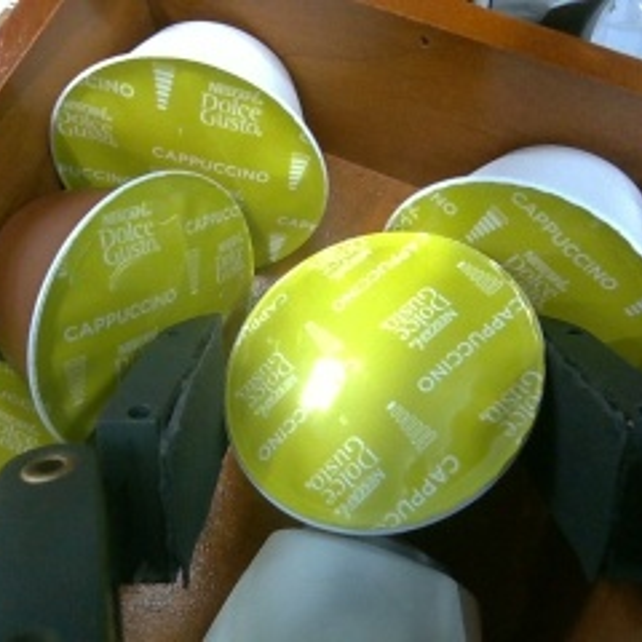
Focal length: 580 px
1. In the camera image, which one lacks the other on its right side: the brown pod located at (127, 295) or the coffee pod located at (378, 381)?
the coffee pod
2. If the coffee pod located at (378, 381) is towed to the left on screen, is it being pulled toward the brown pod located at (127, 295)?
yes
